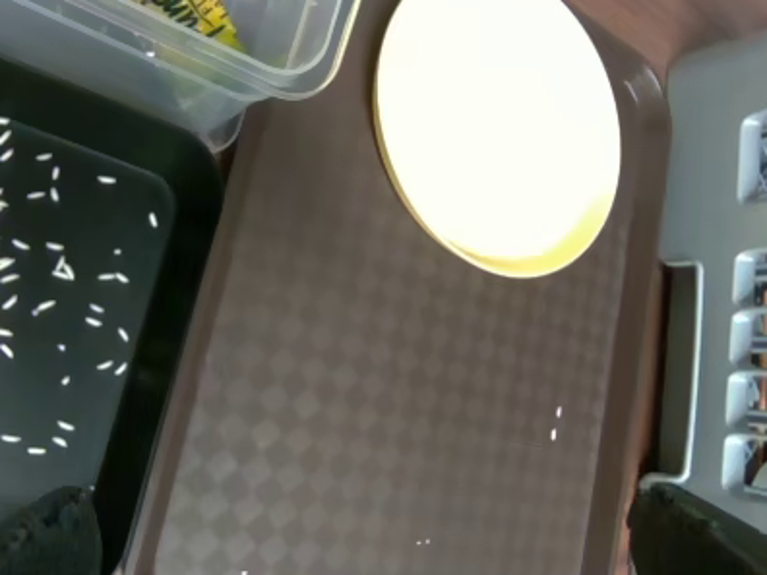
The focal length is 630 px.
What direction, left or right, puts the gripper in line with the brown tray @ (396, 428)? Right
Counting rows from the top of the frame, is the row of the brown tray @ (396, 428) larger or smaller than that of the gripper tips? Smaller
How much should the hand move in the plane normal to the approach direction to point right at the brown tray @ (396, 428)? Right 1.8 cm / down 14.1 cm
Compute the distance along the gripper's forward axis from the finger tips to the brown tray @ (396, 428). 20.2 cm
